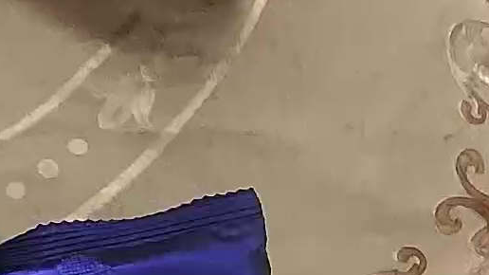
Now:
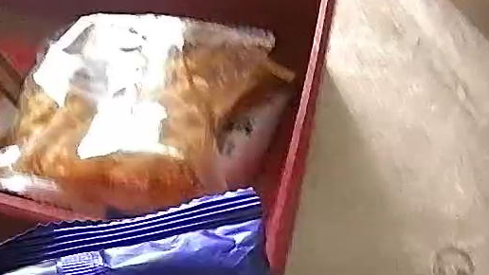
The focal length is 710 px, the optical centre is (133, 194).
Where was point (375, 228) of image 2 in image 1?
out of view
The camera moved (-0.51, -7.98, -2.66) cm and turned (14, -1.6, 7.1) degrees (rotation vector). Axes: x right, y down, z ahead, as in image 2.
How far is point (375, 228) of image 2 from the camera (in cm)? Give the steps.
Match in image 1: out of view, so can't triangulate
Depth ≈ 27.7 cm
